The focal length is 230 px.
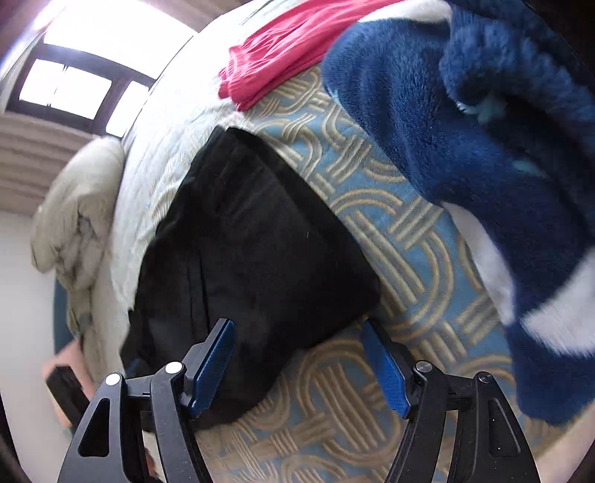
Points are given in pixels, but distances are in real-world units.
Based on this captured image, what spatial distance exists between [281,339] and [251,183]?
112mm

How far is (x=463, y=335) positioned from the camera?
0.084 m

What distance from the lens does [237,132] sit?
0.173 meters

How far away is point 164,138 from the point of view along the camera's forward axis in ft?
1.324

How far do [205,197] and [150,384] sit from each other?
166 millimetres

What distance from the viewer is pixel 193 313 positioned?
7.68 inches

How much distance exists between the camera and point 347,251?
119 mm

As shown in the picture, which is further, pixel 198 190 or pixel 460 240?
pixel 198 190

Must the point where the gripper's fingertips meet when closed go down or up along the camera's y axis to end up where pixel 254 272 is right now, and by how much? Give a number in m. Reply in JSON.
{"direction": "up", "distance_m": 0.028}

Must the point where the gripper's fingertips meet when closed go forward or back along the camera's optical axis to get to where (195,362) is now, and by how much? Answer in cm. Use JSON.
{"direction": "back", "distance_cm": 5.0}

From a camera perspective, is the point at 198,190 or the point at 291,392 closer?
the point at 291,392

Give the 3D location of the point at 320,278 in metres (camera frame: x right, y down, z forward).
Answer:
(0.012, 0.010, 0.122)

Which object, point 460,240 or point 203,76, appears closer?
point 460,240

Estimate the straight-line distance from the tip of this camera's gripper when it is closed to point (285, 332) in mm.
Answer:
12

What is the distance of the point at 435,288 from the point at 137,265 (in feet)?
1.672

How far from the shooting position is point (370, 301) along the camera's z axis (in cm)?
11.1

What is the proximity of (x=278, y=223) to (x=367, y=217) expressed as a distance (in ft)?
0.180

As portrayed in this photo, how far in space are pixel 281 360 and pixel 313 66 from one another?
24.5cm

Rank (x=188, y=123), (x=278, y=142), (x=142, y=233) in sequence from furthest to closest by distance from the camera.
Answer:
(x=142, y=233) → (x=188, y=123) → (x=278, y=142)

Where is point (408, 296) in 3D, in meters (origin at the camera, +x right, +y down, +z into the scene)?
(0.055, 0.018, 0.104)

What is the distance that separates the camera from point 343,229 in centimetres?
12.4

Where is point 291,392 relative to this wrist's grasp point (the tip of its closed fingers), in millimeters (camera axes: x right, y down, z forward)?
(-6, 49, 2)

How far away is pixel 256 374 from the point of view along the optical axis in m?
0.142

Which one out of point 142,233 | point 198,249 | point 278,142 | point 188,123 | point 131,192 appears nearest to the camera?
point 278,142

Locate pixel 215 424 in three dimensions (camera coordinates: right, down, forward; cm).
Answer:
(-8.3, 16.5, 17.4)

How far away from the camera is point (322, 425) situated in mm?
115

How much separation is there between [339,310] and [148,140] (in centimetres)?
75.4
